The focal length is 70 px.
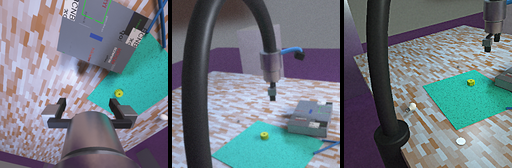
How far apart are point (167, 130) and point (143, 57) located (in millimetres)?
2516

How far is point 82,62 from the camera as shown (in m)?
0.212

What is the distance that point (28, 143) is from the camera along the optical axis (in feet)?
1.334

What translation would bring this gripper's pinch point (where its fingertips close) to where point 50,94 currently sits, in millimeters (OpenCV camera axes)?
(-133, 5, 120)

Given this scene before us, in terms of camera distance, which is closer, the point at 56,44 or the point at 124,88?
the point at 56,44

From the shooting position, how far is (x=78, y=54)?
172mm

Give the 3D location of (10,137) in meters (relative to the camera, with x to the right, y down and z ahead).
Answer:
(-0.401, 0.291, 0.384)

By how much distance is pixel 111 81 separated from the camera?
231mm

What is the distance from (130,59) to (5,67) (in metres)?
0.385

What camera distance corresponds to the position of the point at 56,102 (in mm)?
276

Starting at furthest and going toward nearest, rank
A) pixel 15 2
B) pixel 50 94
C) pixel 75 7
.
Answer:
1. pixel 50 94
2. pixel 15 2
3. pixel 75 7

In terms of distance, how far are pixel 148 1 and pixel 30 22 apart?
0.279 meters

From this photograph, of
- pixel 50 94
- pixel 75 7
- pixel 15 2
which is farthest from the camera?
pixel 50 94

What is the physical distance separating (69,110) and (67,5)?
309mm

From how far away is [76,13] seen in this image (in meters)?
0.141

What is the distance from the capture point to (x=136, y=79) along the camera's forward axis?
226 millimetres

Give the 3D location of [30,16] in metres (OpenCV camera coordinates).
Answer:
(-0.129, -0.165, 0.170)

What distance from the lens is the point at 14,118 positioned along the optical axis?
32.0 centimetres

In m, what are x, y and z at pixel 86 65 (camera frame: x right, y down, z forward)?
(0.009, -0.058, 0.215)

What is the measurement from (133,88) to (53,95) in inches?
11.30

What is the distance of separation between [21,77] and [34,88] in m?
0.051

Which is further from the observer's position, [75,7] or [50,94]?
[50,94]

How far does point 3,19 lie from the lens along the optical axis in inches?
6.84

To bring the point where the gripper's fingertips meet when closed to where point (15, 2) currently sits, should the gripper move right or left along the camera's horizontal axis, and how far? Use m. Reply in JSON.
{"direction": "left", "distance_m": 0.164}

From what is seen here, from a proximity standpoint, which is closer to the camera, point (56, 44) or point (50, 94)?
point (56, 44)

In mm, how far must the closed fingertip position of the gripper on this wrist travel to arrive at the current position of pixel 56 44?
176
